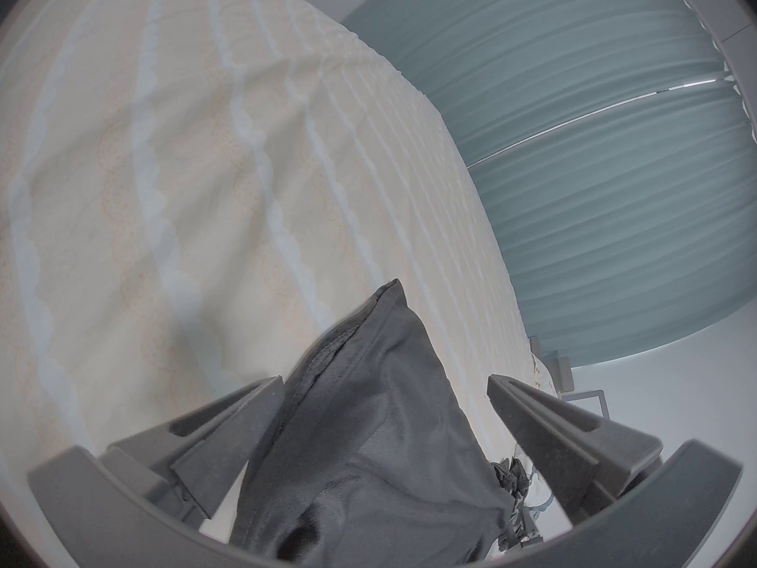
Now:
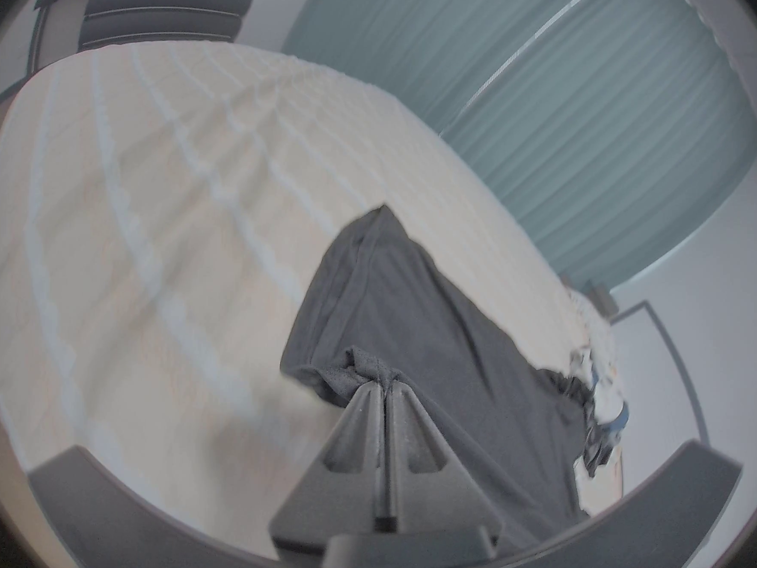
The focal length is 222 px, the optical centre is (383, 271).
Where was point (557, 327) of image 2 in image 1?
hidden
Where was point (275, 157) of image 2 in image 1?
[282, 198]
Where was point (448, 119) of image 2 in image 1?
[482, 154]
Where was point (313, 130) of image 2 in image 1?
[349, 149]
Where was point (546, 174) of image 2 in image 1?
[554, 243]
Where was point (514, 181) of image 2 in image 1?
[521, 238]
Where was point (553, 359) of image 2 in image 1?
[503, 447]
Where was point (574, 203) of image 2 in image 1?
[569, 279]
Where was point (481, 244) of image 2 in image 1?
[479, 324]
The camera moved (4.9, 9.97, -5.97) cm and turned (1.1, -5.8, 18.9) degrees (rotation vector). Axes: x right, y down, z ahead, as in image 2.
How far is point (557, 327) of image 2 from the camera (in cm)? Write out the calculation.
Match in image 1: hidden, so can't triangulate
Depth by eye ≈ 56.6 cm
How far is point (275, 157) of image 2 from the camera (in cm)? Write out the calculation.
Match in image 1: (282, 198)
Lens distortion: too large to triangulate
Depth by eye ≈ 21.2 cm
